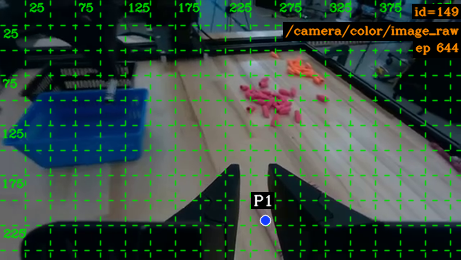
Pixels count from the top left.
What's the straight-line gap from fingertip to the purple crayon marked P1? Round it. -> approx 19 cm
